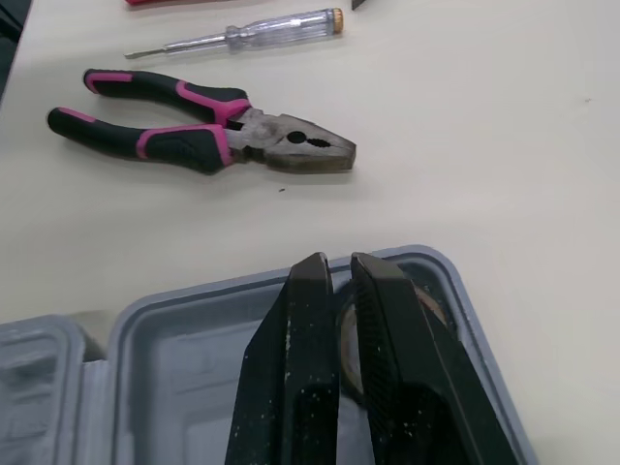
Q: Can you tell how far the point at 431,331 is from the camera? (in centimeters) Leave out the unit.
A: 6.7
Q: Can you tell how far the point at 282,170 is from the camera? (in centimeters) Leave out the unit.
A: 17.9
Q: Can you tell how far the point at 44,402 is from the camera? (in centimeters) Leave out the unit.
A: 12.5
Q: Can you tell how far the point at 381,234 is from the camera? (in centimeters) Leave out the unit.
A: 16.0
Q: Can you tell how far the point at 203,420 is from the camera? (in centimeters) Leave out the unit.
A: 12.2
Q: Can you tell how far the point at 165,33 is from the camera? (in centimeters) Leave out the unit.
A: 23.8
